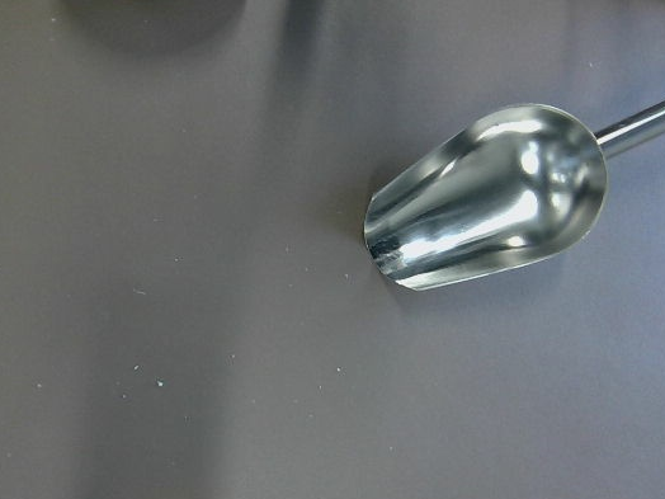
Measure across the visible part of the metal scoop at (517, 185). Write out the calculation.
Actual size ~ 17.8 cm
Endpoints: (364, 237), (627, 149)
Apparent size = sqrt((627 - 364)**2 + (237 - 149)**2) = 277 px
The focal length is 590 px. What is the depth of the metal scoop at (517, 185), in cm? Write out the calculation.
Distance = focal length * actual size / apparent size = 590 * 17.8 / 277 = 37.9 cm
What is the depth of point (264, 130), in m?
0.404
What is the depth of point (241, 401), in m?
0.391
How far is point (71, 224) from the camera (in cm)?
39.9
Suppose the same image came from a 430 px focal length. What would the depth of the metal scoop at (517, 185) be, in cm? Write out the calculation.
Distance = focal length * actual size / apparent size = 430 * 17.8 / 277 = 27.6 cm
